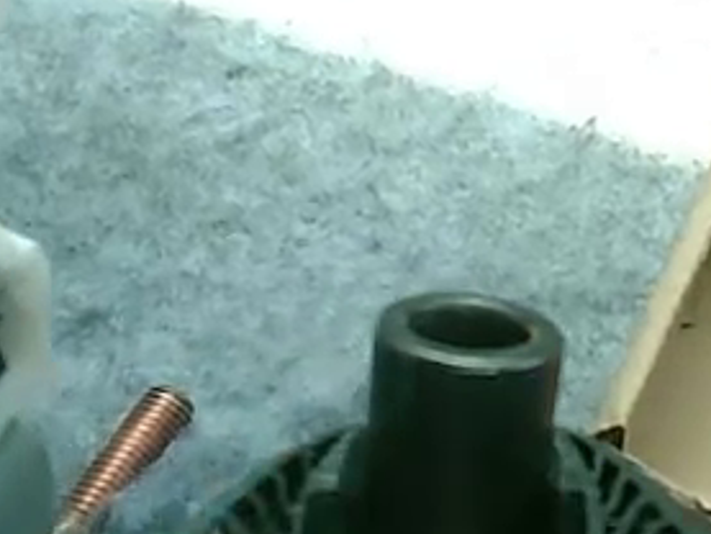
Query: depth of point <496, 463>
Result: 109 millimetres
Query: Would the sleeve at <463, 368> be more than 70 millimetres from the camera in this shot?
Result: Yep
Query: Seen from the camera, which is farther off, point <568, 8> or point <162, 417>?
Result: Point <568, 8>
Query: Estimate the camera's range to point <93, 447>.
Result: 217 millimetres
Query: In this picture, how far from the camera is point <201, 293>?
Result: 233 millimetres
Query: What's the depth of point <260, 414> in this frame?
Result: 219 millimetres
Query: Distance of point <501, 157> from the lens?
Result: 247 millimetres
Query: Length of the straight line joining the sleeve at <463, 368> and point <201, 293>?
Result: 133 millimetres
